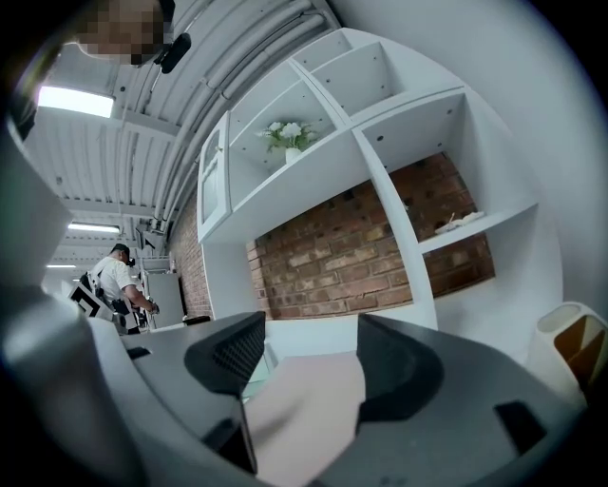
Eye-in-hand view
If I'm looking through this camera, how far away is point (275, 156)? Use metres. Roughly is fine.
approximately 0.60 metres

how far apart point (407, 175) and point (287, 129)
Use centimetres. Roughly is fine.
approximately 45 centimetres

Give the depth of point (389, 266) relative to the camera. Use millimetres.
approximately 454 millimetres

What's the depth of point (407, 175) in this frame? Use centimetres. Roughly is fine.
approximately 42 centimetres

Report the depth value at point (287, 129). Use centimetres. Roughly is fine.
approximately 42 centimetres

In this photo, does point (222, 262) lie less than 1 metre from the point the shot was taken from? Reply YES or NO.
YES

